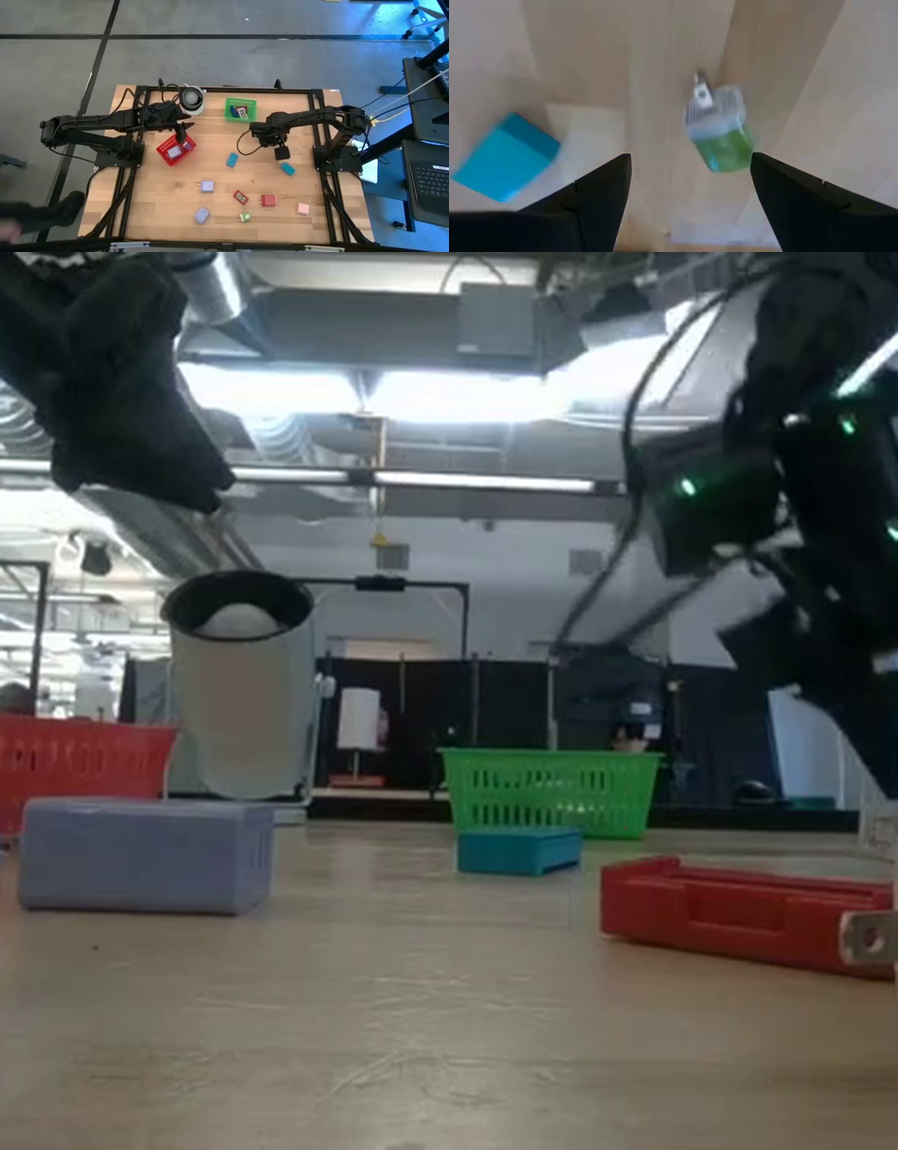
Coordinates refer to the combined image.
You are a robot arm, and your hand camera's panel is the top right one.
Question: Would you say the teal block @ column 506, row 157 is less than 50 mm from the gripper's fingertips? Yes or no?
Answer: no

